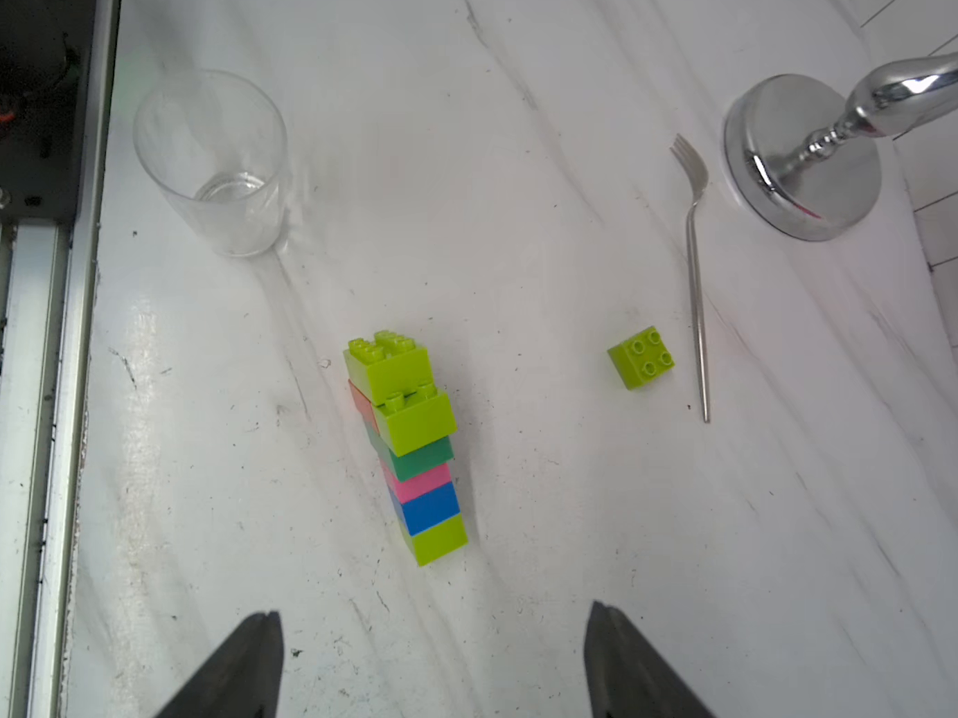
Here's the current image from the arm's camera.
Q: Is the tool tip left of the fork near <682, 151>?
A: yes
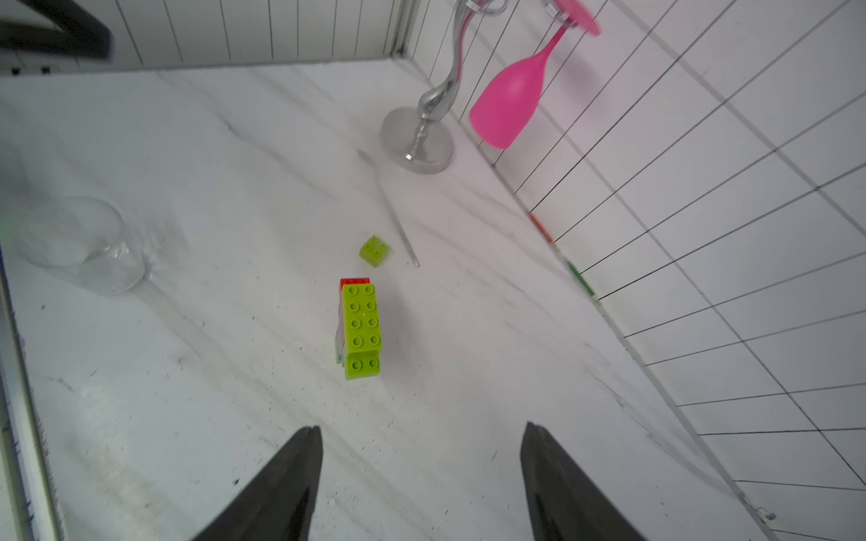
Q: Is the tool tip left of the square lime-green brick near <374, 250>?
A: no
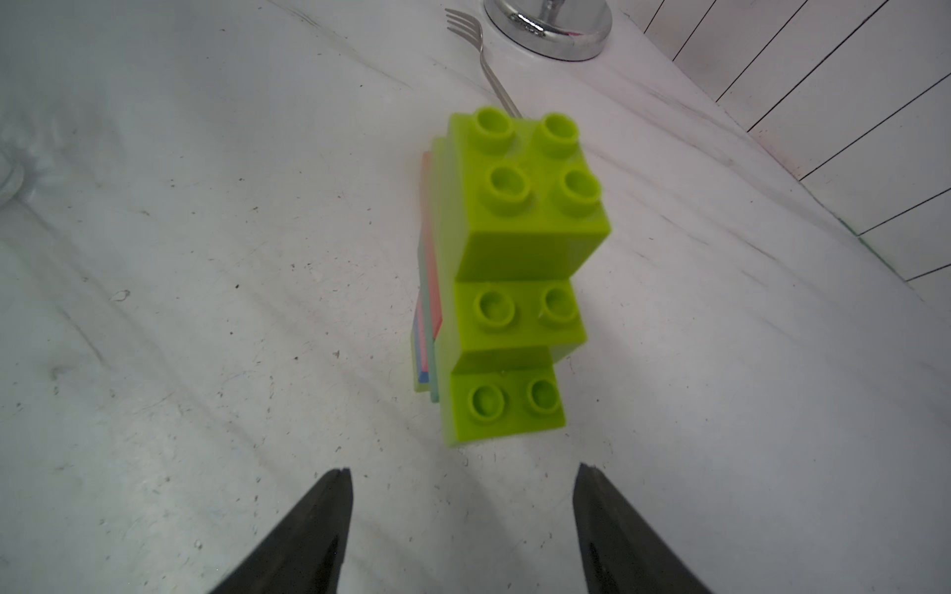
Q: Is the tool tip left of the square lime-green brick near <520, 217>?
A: yes
